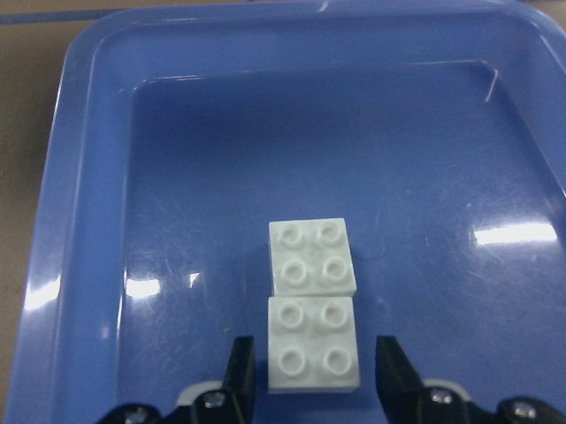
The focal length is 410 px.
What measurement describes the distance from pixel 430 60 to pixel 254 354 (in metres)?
0.202

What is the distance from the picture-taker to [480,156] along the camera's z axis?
21.7cm

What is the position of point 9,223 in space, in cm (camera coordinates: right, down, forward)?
(-12.9, 0.6, 18.8)

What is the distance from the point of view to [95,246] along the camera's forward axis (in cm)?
17.3

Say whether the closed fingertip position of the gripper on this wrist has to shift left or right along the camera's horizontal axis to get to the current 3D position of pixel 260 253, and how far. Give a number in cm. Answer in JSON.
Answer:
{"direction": "left", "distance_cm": 2.3}

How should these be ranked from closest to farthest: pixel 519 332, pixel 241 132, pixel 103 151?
pixel 519 332, pixel 103 151, pixel 241 132

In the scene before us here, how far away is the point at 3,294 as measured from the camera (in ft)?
0.561

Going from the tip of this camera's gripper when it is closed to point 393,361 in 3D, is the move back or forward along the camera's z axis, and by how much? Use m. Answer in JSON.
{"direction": "back", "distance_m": 0.023}

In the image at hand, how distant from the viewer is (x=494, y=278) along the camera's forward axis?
0.600ft

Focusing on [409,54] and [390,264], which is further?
[409,54]

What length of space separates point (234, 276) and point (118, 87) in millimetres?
126

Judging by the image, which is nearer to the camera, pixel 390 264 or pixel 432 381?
pixel 432 381

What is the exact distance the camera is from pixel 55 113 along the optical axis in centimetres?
18.4

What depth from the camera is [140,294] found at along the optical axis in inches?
6.79

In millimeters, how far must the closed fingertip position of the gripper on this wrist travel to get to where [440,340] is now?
53

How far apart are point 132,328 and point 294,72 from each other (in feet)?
0.539

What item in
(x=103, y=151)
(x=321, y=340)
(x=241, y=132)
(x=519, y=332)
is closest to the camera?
(x=321, y=340)

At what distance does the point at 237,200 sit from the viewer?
0.198 meters

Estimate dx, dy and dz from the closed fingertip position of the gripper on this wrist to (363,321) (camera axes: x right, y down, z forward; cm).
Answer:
(2.1, -1.3, 1.2)

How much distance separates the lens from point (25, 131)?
0.215 meters

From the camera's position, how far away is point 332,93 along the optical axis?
236 millimetres

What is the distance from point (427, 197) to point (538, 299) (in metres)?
0.066

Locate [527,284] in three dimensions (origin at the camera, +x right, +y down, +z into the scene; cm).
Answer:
(10.7, 3.4, 18.2)

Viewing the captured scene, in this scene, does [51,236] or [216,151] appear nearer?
[51,236]

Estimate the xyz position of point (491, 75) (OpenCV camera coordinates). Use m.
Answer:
(0.124, -0.082, 0.249)

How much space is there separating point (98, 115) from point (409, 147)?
6.27 inches

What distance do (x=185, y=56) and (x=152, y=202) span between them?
0.292ft
